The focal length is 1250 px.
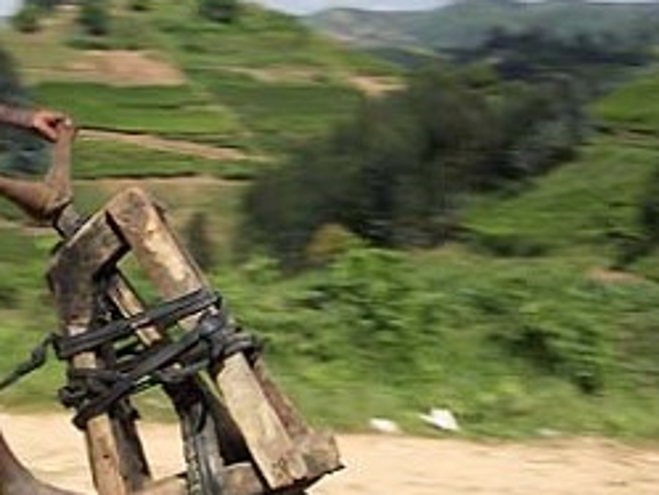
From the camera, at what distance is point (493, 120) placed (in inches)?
1721

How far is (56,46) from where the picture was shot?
52.4 metres

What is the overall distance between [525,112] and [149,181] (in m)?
13.7

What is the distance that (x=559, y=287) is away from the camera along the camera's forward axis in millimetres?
8942

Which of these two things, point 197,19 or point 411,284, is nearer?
point 411,284

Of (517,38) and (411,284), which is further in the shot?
(517,38)

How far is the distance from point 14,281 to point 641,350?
5.05 m

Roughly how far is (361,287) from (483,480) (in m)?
2.88

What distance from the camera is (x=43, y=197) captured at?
282cm

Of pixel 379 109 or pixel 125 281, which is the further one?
pixel 379 109

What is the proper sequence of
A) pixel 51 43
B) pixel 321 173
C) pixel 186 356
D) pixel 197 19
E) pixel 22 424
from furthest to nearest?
pixel 197 19
pixel 51 43
pixel 321 173
pixel 22 424
pixel 186 356

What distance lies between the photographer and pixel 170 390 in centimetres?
290

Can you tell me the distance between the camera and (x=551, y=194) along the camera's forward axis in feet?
140

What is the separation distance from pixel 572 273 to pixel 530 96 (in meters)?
37.1

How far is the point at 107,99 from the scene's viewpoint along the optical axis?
49769 mm

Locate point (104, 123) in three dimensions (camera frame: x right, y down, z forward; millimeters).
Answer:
(-8371, -4614, 46535)

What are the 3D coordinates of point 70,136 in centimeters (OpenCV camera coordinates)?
(-61, -26, 292)

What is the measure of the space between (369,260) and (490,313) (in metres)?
0.86

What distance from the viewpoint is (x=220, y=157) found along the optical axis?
1797 inches

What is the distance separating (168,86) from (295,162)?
17654mm

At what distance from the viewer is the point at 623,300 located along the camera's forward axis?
8.47 m

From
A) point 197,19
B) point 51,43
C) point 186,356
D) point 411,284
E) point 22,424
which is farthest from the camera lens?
point 197,19

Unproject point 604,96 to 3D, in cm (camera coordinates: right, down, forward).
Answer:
(1207, -660, 5598)
